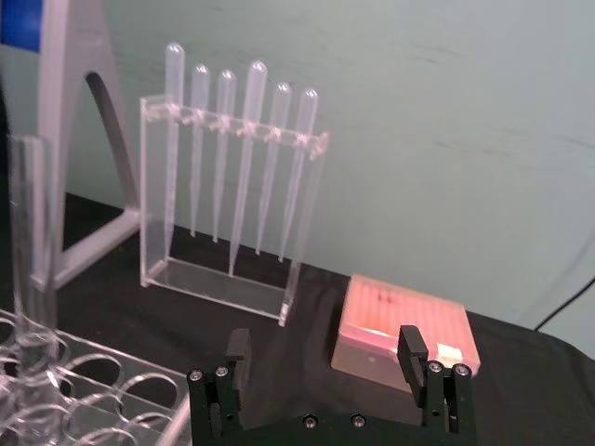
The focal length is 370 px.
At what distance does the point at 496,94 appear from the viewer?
59.6 centimetres

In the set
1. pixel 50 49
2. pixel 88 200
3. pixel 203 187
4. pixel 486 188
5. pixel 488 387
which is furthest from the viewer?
pixel 203 187

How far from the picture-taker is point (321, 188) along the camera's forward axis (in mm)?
747

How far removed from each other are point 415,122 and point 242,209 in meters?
0.427

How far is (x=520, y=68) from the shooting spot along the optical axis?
0.574 meters

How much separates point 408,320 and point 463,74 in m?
0.456

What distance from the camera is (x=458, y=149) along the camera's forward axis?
64.9 cm

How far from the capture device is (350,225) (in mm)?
768

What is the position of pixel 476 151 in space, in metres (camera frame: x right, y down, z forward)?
(0.318, -0.127, 0.644)

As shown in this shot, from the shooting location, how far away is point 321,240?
2.636 ft

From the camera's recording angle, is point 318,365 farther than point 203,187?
No

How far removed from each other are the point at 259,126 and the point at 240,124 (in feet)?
0.055

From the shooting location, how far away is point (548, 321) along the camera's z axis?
772 millimetres

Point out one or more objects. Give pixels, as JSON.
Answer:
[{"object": "test tube", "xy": [29, 251]}]

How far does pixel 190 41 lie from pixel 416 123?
0.445 m

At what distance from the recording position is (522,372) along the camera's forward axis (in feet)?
1.235

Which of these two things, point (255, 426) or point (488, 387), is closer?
point (255, 426)

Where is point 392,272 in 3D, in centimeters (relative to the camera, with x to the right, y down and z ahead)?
(20.9, 10.7, 79.8)
